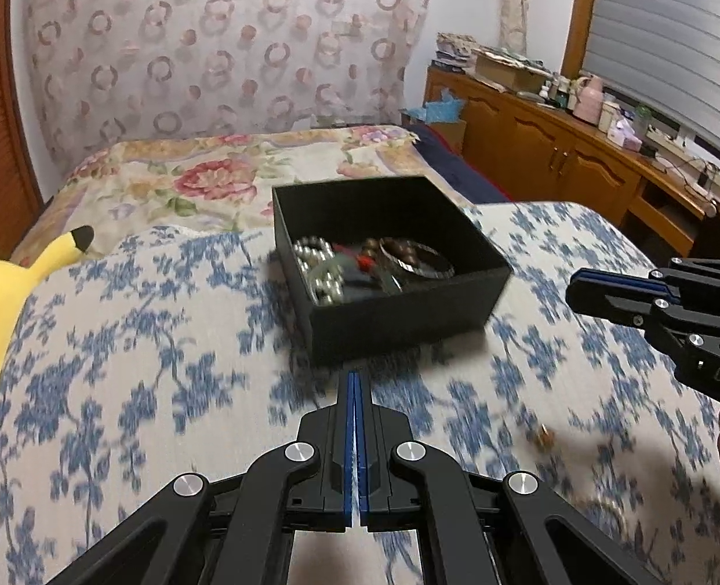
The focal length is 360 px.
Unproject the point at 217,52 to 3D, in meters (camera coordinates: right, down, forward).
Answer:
(-0.749, -1.275, 1.469)

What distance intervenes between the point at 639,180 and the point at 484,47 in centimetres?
112.5

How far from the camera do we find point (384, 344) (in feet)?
0.700

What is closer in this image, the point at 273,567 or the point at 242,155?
the point at 273,567

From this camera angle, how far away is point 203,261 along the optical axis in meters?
0.271

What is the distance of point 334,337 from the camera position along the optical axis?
0.192 metres

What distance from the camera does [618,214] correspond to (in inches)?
43.22

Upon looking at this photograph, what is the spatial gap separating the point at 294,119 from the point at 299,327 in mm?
2007

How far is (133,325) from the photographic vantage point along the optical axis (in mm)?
216

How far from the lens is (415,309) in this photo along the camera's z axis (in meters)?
0.198

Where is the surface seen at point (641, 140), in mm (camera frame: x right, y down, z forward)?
(1215, -651, 1073)

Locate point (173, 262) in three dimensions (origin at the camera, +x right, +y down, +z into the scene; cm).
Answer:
(-15.5, -2.5, 26.7)

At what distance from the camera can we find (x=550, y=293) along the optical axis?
0.284 m

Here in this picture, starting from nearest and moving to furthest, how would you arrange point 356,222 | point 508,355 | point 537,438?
point 537,438 < point 508,355 < point 356,222

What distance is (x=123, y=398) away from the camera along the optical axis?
0.176 m

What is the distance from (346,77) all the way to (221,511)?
2190 mm

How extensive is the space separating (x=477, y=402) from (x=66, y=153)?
2.295 metres

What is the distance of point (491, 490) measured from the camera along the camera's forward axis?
7.1 centimetres

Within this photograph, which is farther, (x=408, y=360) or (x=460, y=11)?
(x=460, y=11)

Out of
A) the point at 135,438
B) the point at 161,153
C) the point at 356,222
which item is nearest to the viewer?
the point at 135,438

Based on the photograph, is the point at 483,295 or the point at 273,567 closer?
the point at 273,567

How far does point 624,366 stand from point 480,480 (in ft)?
0.803

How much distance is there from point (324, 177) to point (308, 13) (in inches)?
50.13
